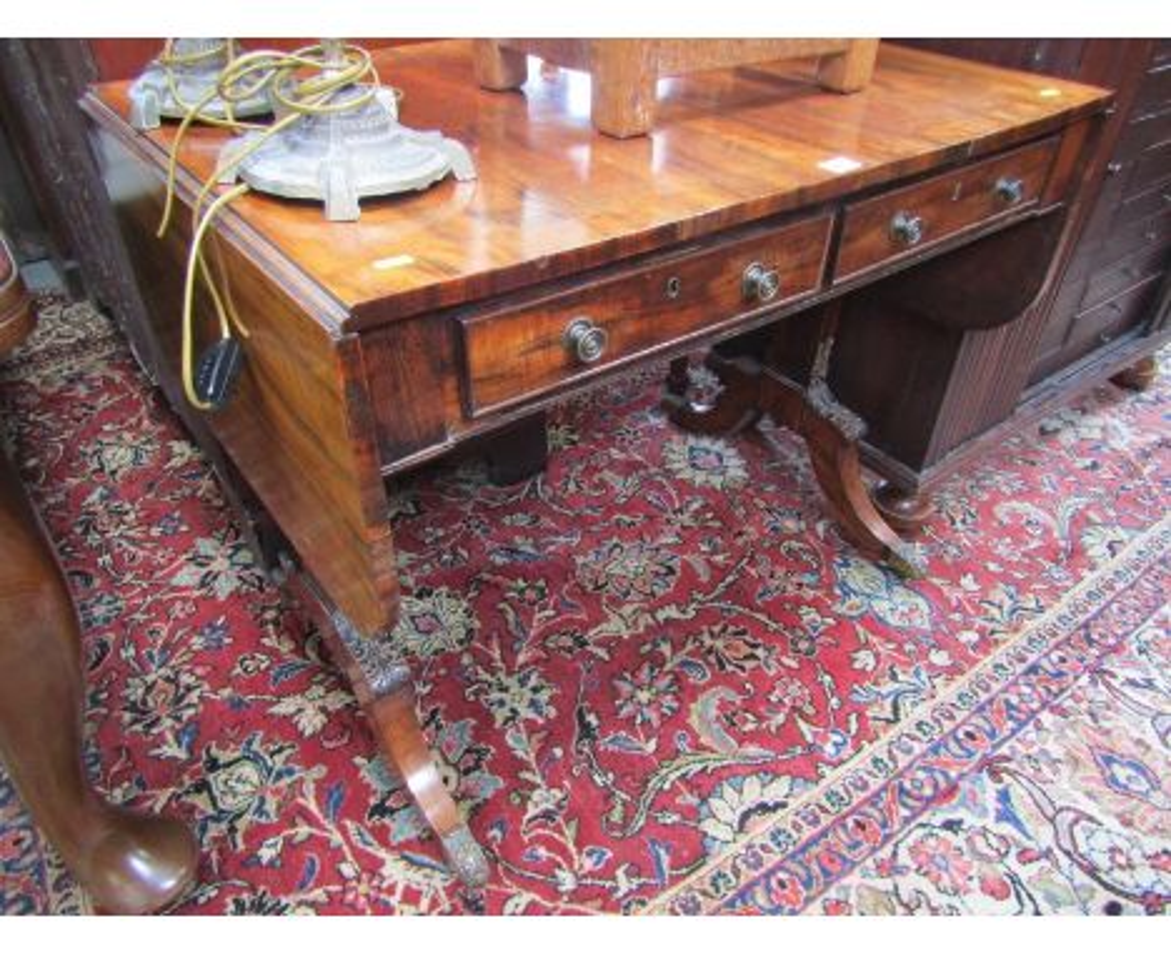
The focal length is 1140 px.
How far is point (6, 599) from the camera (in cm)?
105.3
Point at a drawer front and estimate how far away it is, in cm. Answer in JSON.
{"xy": [634, 314], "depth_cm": 107.4}
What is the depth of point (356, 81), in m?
1.03
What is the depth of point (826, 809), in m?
1.40
